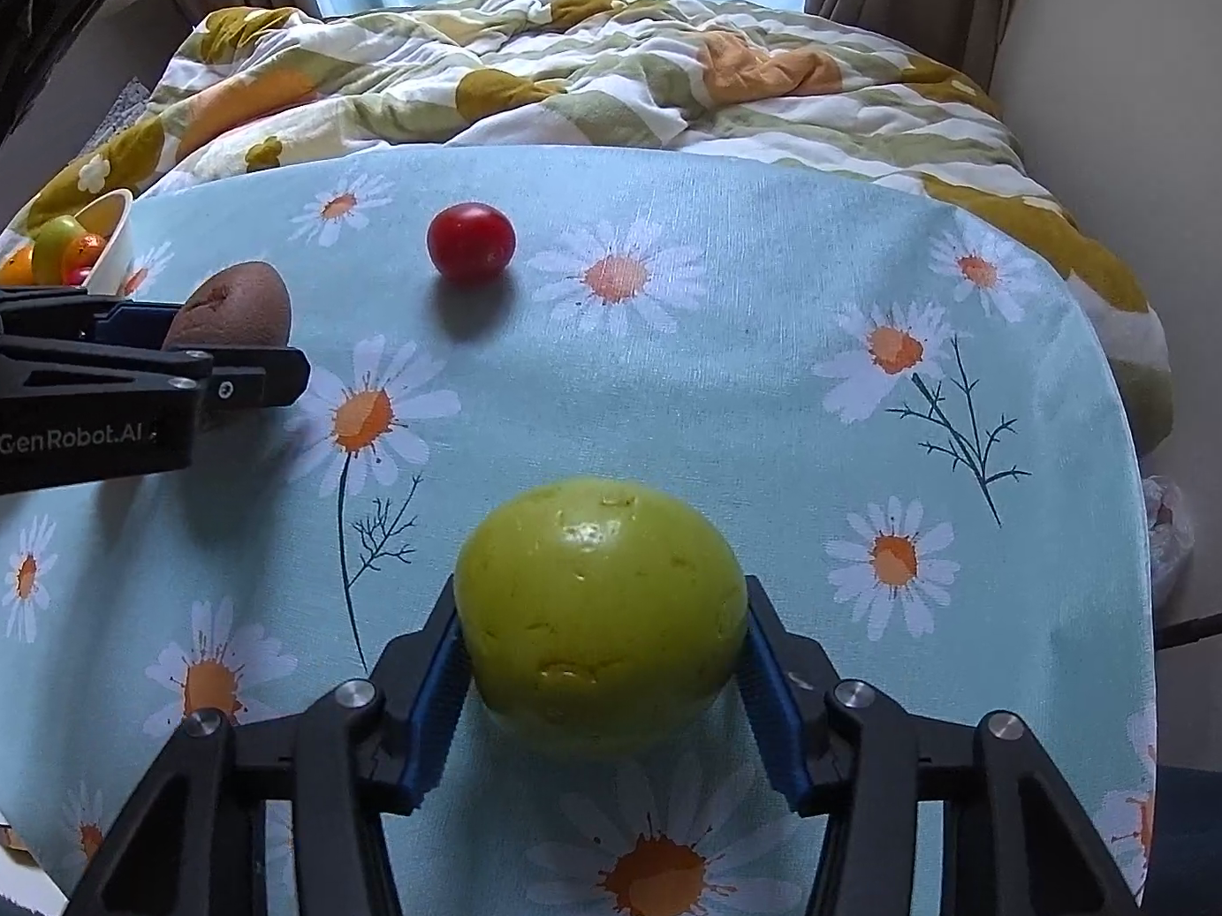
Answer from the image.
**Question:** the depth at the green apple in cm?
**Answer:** 8.0 cm.

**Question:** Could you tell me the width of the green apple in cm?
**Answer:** 5.1 cm.

